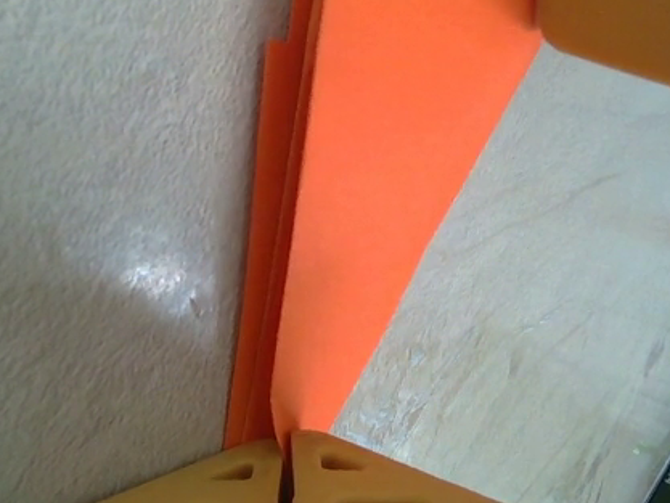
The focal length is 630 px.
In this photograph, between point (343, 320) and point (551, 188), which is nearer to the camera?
point (343, 320)

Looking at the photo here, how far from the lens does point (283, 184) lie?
0.08m

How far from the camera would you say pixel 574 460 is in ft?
0.74

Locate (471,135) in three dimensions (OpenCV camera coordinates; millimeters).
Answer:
(23, -20, 108)

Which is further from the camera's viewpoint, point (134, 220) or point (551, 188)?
point (551, 188)

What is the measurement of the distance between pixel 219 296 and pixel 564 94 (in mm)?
94

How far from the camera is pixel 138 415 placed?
73 mm

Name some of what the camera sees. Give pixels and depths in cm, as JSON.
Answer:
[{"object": "folded orange paper", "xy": [396, 140], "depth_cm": 9.1}]

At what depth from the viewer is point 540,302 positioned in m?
0.16

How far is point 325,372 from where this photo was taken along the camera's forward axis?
95mm

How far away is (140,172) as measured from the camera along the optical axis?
0.209ft

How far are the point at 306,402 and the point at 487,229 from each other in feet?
0.18

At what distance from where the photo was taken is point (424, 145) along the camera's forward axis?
0.319 ft

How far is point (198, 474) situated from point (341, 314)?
0.100ft

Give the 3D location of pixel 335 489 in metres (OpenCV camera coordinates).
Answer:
(0.000, 0.028, 0.074)

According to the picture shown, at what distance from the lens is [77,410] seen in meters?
0.07

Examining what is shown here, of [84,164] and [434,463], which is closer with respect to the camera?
[84,164]

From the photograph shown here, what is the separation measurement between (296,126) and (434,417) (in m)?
0.08
